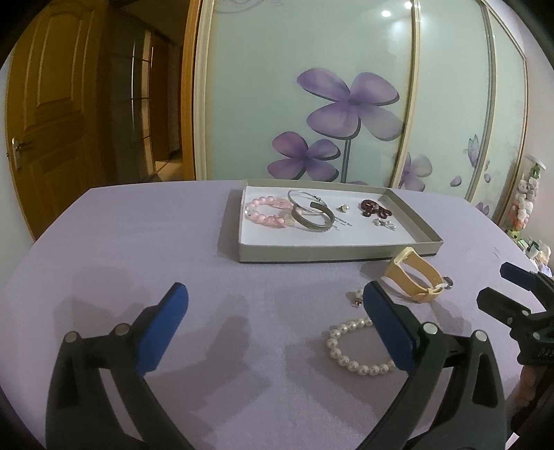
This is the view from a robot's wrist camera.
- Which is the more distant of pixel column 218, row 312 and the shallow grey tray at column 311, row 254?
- For pixel column 218, row 312 versus the shallow grey tray at column 311, row 254, the deeper object is the shallow grey tray at column 311, row 254.
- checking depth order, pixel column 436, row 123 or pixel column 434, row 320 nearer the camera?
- For pixel column 436, row 123 versus pixel column 434, row 320, closer to the camera is pixel column 434, row 320.
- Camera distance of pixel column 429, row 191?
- The distance from the camera to pixel column 429, row 191 comes out to 96.2 centimeters.
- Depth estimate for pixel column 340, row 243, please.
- The camera sees pixel column 340, row 243 at a depth of 27.5 centimeters.
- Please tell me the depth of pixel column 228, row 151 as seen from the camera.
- The distance between the lens and pixel column 228, row 151 is 71.6 centimeters.
